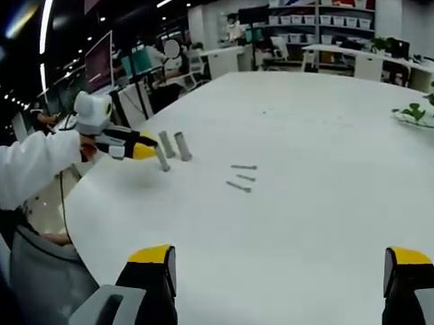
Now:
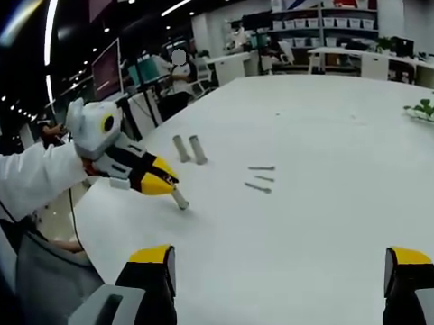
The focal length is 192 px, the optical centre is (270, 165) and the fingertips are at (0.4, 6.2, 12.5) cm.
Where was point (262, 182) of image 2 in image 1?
[243, 181]
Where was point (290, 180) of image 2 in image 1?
[274, 179]
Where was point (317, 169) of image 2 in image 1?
[299, 170]
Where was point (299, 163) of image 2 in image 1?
[282, 163]
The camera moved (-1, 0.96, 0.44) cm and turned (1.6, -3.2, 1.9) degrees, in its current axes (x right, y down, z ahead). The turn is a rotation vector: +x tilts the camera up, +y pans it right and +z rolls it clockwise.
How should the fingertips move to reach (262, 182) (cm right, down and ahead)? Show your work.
Same point in image 1: (243, 181)
Lens distortion: small
With the camera's turn undone = (243, 181) rotated by (-1.6, 3.2, -1.9) degrees = (254, 187)
Shift in x = 254 - 262 = -8 px, too small to triangulate
Estimated depth ~ 33.3 cm
Right of the camera = (x - centre x) * depth / focal length = (262 - 270) * 33.3 / 192 = -1.4 cm
Down from the camera = (y - centre y) * depth / focal length = (182 - 165) * 33.3 / 192 = 2.9 cm
From the fingertips = (right, down, depth) - fingertips = (-1.4, 2.9, 33.3) - (0.4, 6.2, 12.5) = (-1.8, -3.3, 20.8) cm
If I closed now, would that point be between the fingertips? no
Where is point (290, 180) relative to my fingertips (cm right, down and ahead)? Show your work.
Same point in image 1: (274, 179)
Lens distortion: small
With the camera's turn undone = (274, 179) rotated by (-1.6, 3.2, -1.9) degrees = (285, 184)
Shift in x = 285 - 290 = -5 px, too small to triangulate
Estimated depth ~ 32.8 cm
Right of the camera = (x - centre x) * depth / focal length = (290 - 270) * 32.8 / 192 = 3.4 cm
Down from the camera = (y - centre y) * depth / focal length = (180 - 165) * 32.8 / 192 = 2.6 cm
From the fingertips = (right, down, depth) - fingertips = (3.4, 2.6, 32.8) - (0.4, 6.2, 12.5) = (3.0, -3.6, 20.3) cm
If I closed now, would that point be between the fingertips? no
